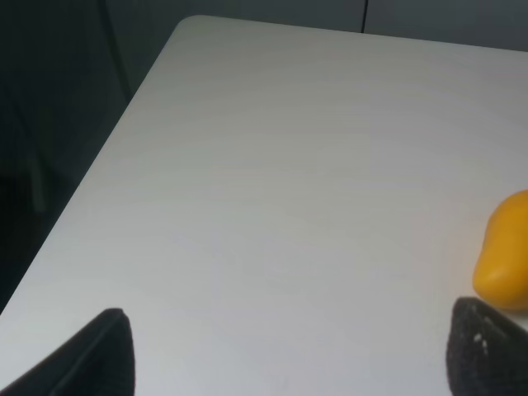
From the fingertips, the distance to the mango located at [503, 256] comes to 26.4 centimetres.
